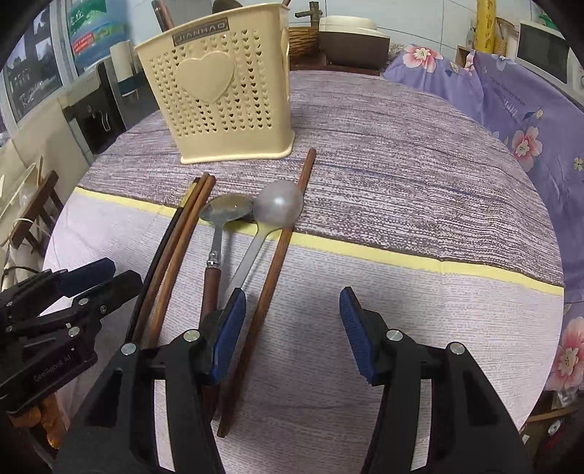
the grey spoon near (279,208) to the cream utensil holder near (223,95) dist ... 120 mm
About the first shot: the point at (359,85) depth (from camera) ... 378 mm
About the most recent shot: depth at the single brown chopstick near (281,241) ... 152 mm
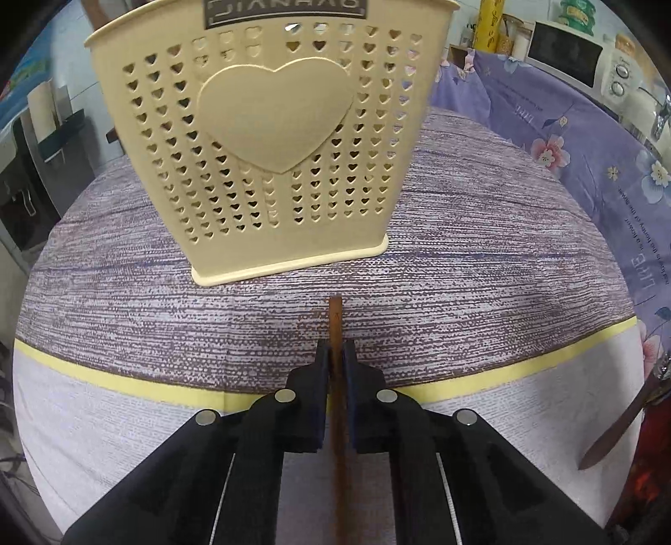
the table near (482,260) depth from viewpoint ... 172 mm
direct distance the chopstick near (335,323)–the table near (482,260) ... 124 mm
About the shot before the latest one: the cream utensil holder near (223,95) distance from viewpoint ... 166 mm
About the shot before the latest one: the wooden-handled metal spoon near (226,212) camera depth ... 162 mm
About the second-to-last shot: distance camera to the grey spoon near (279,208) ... 154 mm
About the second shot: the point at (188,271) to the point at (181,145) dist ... 99 mm
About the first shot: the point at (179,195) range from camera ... 199 mm
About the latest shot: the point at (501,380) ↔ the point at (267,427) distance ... 131 mm
